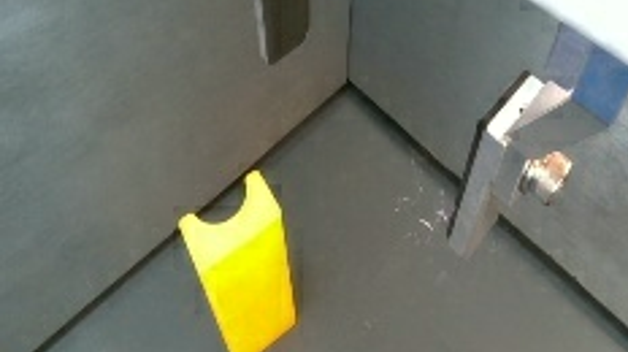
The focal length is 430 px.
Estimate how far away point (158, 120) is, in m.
0.322
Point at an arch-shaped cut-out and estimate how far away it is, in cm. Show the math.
Position in the image: (242, 261)
Edge pixels: (203, 287), (286, 254)
Size in the image = sqrt((286 - 203)^2 + (287 - 254)^2) = 89 px
True size ≈ 4.9 cm
Depth = focal length * true size / size in the image = 430 * 4.9 / 89 = 23.7 cm
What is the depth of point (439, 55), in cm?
36.4
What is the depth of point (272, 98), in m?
0.372
